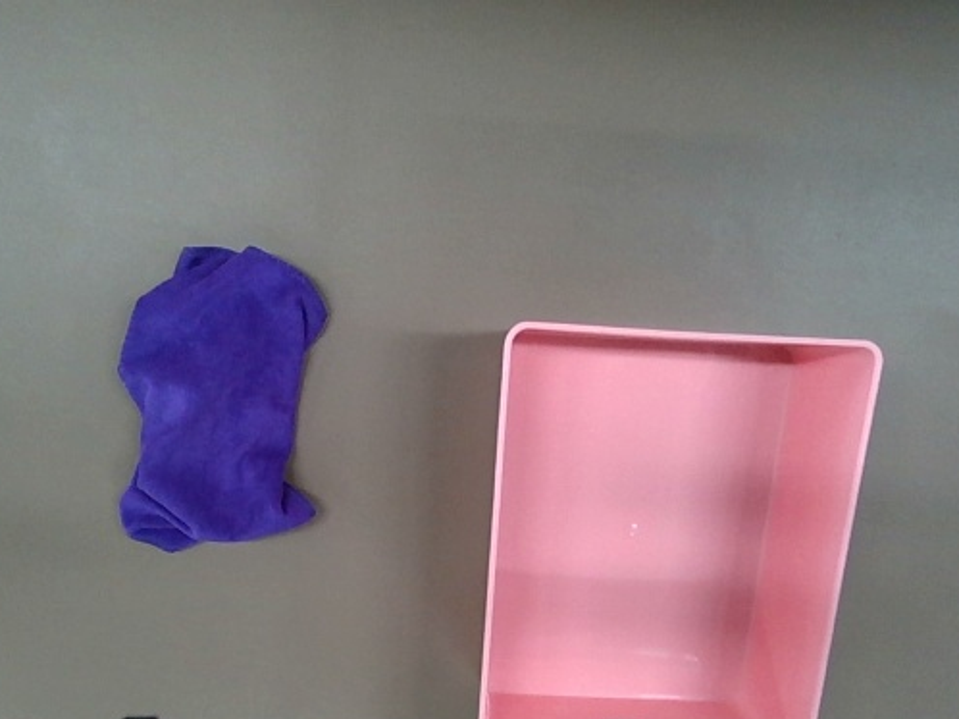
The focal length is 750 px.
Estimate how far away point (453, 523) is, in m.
0.595
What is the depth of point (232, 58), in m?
0.519
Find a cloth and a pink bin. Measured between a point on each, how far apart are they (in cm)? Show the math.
Cloth: at (222, 336), depth ≈ 54.5 cm
Pink bin: at (678, 467), depth ≈ 58.3 cm
Offset in the image plane ≈ 35.9 cm
Depth offset = 58.3 - 54.5 = 3.8 cm
Distance = sqrt(offset in the image plane^2 + depth offset^2) = sqrt(35.9^2 + 3.8^2) = 36.1 cm
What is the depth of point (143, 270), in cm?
55.2
